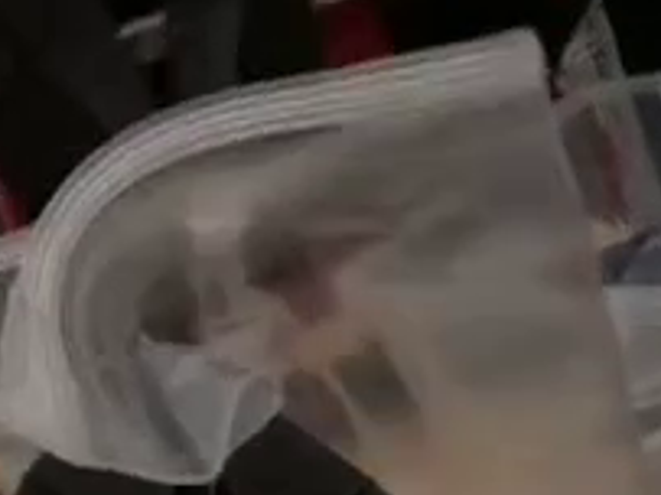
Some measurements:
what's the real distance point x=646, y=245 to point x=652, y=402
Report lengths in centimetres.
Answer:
18.4
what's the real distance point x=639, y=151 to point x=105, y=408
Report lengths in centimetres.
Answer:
56.9
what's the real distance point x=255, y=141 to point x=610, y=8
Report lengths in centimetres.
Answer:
55.9
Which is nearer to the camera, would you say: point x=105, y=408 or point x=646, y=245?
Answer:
point x=105, y=408
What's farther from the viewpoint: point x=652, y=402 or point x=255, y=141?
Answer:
point x=652, y=402
